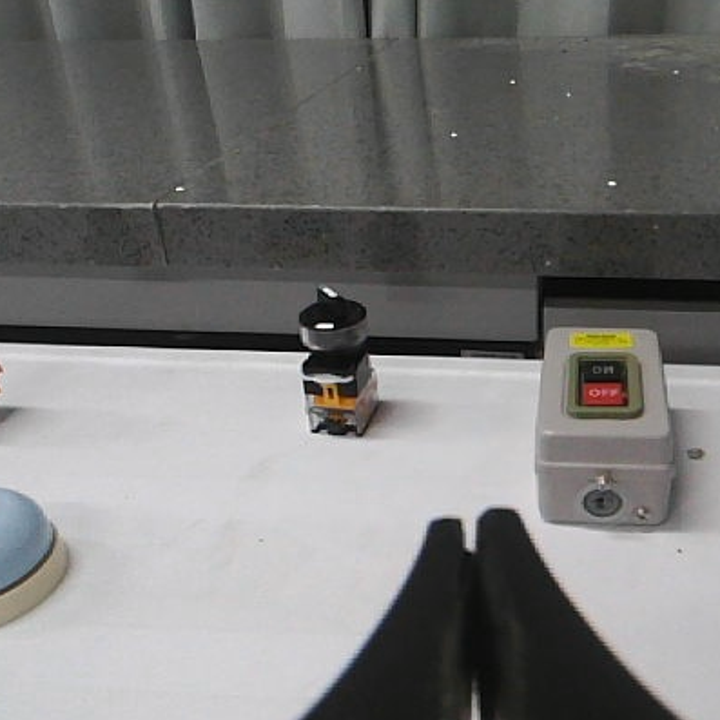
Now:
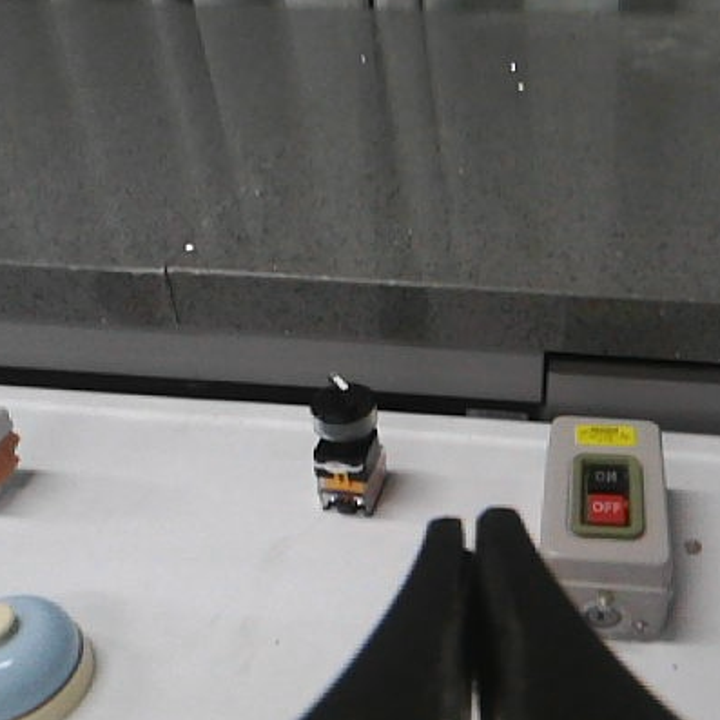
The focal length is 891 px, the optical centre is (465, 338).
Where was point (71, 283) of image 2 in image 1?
[60, 223]
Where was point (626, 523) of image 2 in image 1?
[624, 404]
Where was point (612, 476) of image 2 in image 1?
[609, 369]
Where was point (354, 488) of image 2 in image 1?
[344, 405]
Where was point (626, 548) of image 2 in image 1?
[625, 425]
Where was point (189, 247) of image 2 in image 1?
[179, 188]
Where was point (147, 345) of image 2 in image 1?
[136, 294]
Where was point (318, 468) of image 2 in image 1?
[306, 382]
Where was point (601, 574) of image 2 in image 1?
[598, 451]
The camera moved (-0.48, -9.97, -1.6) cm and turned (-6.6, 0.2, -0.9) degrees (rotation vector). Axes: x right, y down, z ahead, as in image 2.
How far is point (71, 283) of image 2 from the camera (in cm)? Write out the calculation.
In image 1: (60, 223)
Lens distortion: small
Without the rotation = (60, 223) rotated by (6.6, -0.2, 0.9) degrees = (50, 110)
Shift in y = 110 - 283 = -173 px
Pixels from centre = 110 - 338 = -228 px
Depth = (focal length · move down - pixels from centre · move ahead) / shift = (891 · (-9.97) - (-228) · (-1.6)) / (-173) = (-8883.27 - 364.8) / (-173) = -9248.07 / (-173) = 53.5 cm
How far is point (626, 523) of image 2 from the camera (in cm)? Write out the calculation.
In image 1: (624, 404)
Lens distortion: small
Without the rotation = (624, 404) rotated by (6.6, -0.2, 0.9) degrees = (620, 304)
Shift in y = 304 - 523 = -219 px
Pixels from centre = 304 - 338 = -34 px
Depth = (focal length · move down - pixels from centre · move ahead) / shift = (891 · (-9.97) - (-34) · (-1.6)) / (-219) = (-8883.27 - 54.4) / (-219) = -8937.67 / (-219) = 40.8 cm
